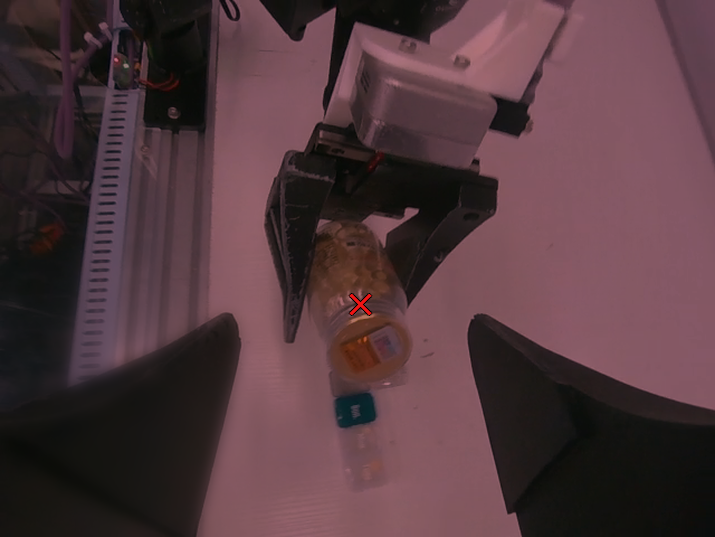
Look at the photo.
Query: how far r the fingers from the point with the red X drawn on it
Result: 4.5 cm
